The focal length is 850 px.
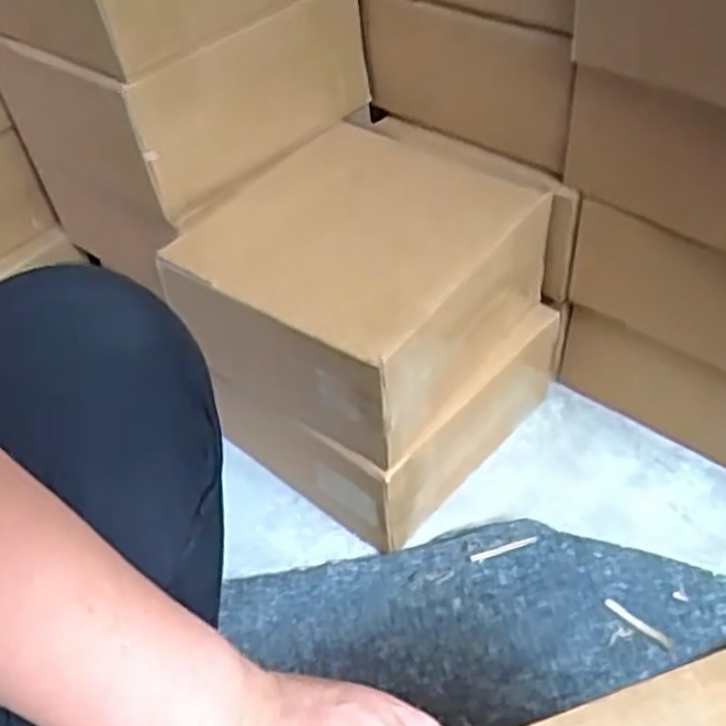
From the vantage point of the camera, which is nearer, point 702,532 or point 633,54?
point 633,54

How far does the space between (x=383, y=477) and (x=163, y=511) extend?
29.9cm

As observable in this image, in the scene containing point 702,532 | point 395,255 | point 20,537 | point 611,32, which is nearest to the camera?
point 20,537

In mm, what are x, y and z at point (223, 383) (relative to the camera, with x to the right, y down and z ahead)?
(-126, 19, 764)

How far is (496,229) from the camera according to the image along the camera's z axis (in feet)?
2.224

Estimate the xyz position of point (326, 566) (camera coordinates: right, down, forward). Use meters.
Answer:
(-0.032, 0.182, 0.757)

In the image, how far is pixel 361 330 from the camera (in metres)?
0.618

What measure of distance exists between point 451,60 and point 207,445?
0.464 m

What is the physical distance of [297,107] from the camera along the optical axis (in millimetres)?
748

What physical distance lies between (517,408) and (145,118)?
435mm

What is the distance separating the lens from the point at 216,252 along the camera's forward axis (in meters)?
0.672

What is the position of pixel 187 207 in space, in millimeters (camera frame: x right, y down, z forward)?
(-147, -131, 712)

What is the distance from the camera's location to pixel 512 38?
673 millimetres

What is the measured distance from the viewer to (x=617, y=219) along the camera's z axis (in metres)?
0.729

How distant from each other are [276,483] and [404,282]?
271 millimetres

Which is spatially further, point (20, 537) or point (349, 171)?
point (349, 171)

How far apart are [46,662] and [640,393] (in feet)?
2.268

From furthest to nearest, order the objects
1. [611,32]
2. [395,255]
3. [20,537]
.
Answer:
[395,255] → [611,32] → [20,537]

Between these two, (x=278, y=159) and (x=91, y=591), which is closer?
(x=91, y=591)

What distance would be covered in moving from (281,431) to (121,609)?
0.465m

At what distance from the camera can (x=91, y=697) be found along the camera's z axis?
29.0 centimetres

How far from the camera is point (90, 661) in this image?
11.35 inches

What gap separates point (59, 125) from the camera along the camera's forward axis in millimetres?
713
